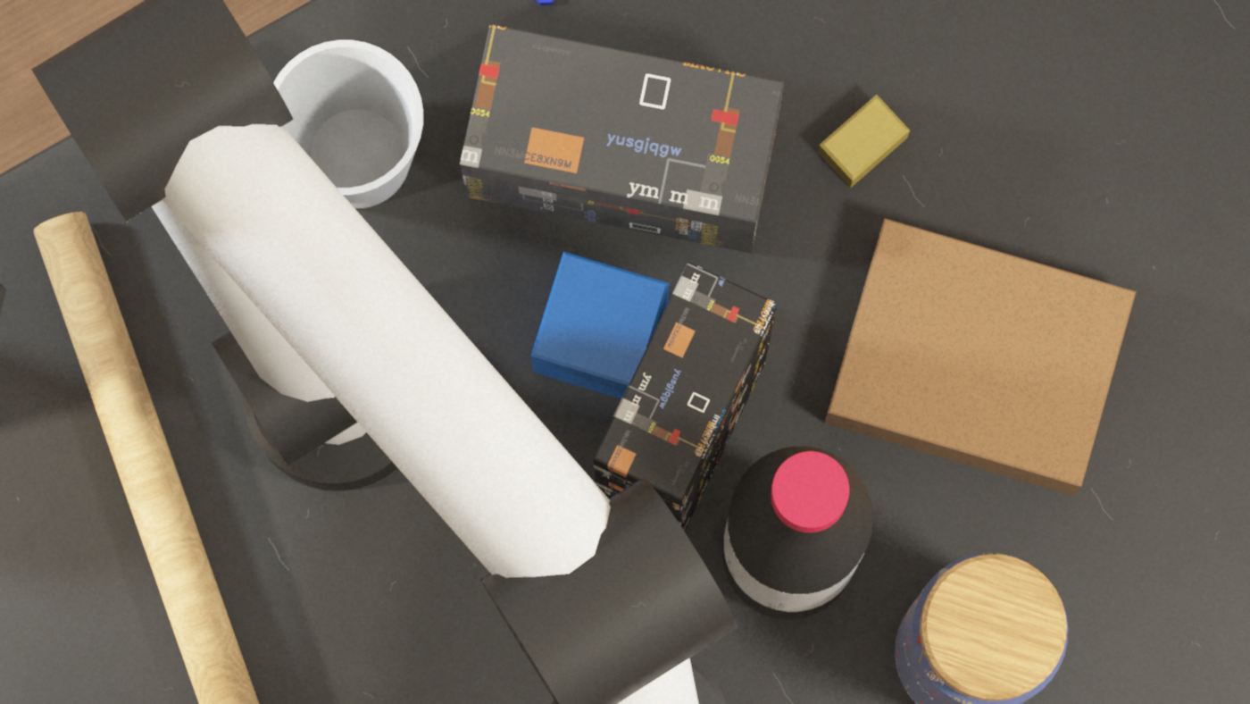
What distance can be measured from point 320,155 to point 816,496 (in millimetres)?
364

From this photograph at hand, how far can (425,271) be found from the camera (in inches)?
68.54

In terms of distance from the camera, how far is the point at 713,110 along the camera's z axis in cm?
167.6

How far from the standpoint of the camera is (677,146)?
1.67m

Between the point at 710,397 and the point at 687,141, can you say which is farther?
the point at 687,141

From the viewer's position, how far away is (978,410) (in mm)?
1694

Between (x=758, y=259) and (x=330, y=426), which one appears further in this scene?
(x=758, y=259)

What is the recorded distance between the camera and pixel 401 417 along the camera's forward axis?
4.272 feet

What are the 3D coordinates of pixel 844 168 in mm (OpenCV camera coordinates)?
(100, -83, 1729)

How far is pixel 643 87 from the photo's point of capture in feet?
5.51

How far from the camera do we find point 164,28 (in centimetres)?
128.7

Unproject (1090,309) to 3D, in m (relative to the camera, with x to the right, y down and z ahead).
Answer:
(0.208, -0.019, 1.701)

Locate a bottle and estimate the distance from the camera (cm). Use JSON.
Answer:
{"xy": [795, 532], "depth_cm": 151.4}

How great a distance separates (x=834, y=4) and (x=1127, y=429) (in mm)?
238

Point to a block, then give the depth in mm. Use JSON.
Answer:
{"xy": [863, 141], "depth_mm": 1730}

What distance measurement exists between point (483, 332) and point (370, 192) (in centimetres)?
9.8

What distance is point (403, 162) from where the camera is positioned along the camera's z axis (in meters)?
1.67

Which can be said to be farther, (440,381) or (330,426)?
(330,426)

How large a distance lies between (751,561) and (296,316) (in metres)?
0.34
